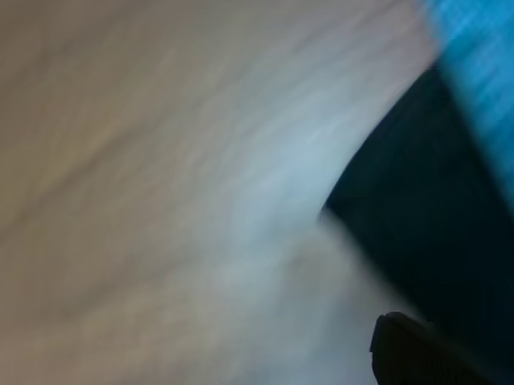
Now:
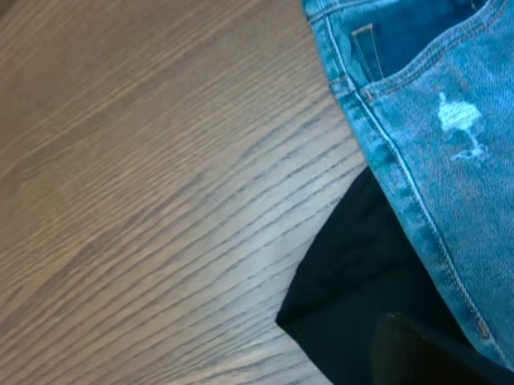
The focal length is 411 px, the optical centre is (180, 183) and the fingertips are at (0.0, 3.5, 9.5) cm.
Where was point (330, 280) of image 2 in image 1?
[385, 174]
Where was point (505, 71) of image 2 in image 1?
out of view
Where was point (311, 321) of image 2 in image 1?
[359, 214]
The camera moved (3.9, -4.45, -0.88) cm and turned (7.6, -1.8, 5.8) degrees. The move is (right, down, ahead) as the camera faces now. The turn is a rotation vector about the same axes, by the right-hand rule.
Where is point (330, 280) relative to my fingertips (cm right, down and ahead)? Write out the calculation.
In image 1: (385, 174)
Lens distortion: small
With the camera's turn undone = (385, 174) rotated by (-7.6, 1.8, -5.8) degrees = (403, 207)
Disparity in x = 403 - 330 = 73 px
Pixels from centre = 403 - 180 = 223 px
Depth = (focal length * move right - pixels from centre * move ahead) / disparity = (411 * 3.9 - 223 * (-0.88)) / 73 = (1602.9 - (-196.24)) / 73 = 1799.14 / 73 = 24.6 cm
Right of the camera = (x - centre x) * depth / focal length = (330 - 180) * 24.6 / 411 = 9.0 cm
Down from the camera = (y - centre y) * depth / focal length = (280 - 183) * 24.6 / 411 = 5.8 cm
Offset = (right, down, depth) - fingertips = (9.0, 5.8, 24.6) - (0.0, 3.5, 9.5) = (9.0, 2.3, 15.1) cm
Between the fingers? no
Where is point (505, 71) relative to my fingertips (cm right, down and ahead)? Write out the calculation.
In image 1: out of view, so can't triangulate
Depth: about 19.9 cm
Right of the camera: about 15.9 cm
Down from the camera: about -5.5 cm
Offset = (right, down, depth) - fingertips = (15.9, -5.5, 19.9) - (0.0, 3.5, 9.5) = (15.9, -9.0, 10.4) cm
Between the fingers? no
